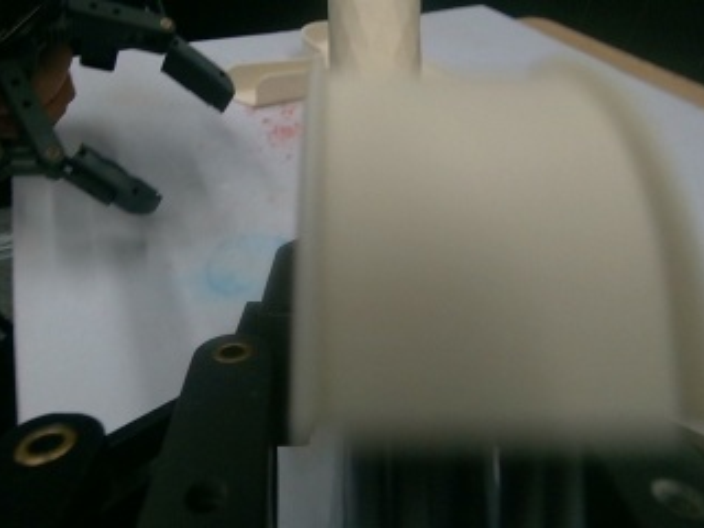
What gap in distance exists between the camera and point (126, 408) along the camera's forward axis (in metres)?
0.173

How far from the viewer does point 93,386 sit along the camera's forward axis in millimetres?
179

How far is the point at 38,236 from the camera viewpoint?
0.238 m

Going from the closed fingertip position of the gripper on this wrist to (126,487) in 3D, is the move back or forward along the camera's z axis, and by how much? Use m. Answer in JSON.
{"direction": "back", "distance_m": 0.050}

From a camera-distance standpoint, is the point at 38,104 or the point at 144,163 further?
the point at 144,163

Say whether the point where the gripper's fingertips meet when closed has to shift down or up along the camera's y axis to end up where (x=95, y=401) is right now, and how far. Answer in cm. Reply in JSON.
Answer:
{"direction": "down", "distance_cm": 4.5}

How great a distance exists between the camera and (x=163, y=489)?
49 mm

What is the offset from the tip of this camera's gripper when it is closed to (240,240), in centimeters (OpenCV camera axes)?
(-6.2, -1.8, 13.0)

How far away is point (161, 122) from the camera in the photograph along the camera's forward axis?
32.5cm

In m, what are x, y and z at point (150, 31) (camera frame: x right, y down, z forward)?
(-0.100, -0.116, 0.234)

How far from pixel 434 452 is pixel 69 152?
1.012 feet

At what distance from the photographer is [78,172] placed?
0.672 feet

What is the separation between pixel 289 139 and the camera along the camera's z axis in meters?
0.318

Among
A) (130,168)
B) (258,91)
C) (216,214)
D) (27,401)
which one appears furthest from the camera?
(258,91)

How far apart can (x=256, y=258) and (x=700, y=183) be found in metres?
0.282

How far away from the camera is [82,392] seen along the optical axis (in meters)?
0.177

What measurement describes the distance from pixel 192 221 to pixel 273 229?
1.74 inches

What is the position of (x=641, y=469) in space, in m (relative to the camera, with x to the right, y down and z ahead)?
(0.031, 0.022, 0.053)

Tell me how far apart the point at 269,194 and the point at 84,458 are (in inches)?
8.92

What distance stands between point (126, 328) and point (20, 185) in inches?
5.41

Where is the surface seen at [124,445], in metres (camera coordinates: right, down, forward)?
(-0.032, 0.025, 0.065)

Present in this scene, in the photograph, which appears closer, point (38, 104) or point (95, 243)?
point (38, 104)

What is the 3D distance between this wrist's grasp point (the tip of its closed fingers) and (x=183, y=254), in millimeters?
150

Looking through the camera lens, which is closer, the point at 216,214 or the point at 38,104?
the point at 38,104

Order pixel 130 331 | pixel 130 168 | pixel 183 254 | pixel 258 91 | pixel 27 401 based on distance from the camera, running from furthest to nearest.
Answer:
pixel 258 91 → pixel 130 168 → pixel 183 254 → pixel 130 331 → pixel 27 401

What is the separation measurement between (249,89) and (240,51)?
97 millimetres

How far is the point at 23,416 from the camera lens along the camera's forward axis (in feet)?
0.556
